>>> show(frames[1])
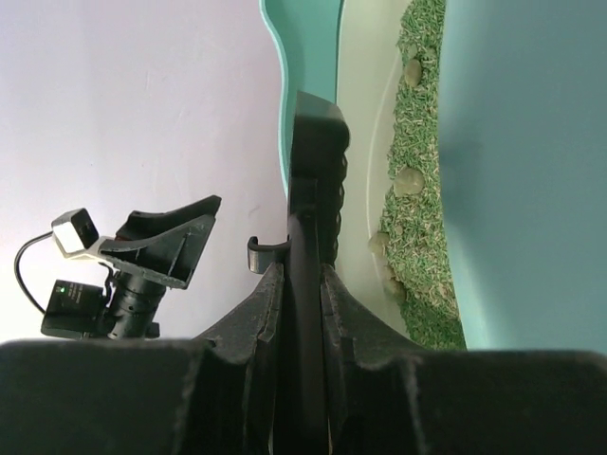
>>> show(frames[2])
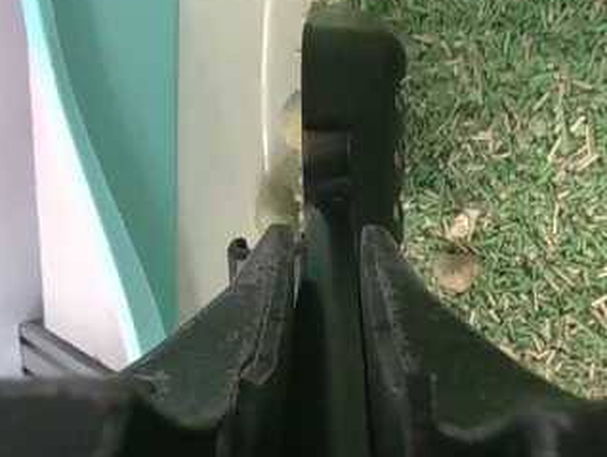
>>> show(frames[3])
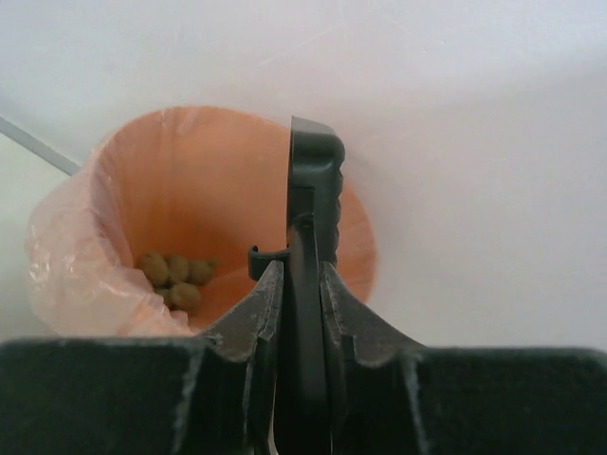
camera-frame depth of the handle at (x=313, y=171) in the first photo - 16.9 cm
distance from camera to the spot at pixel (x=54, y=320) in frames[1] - 41.4 cm
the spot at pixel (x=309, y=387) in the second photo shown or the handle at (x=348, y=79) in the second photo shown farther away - The handle at (x=348, y=79) in the second photo shown
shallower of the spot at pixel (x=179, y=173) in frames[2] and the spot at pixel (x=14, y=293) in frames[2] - The spot at pixel (x=179, y=173) in frames[2]
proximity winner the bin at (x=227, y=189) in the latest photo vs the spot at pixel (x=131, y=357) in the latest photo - The spot at pixel (x=131, y=357) in the latest photo
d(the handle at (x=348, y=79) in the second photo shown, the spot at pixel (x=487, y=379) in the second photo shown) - 12.1 cm
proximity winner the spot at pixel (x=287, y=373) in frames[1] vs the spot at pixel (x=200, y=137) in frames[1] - The spot at pixel (x=287, y=373) in frames[1]
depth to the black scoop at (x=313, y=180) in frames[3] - 16.9 cm
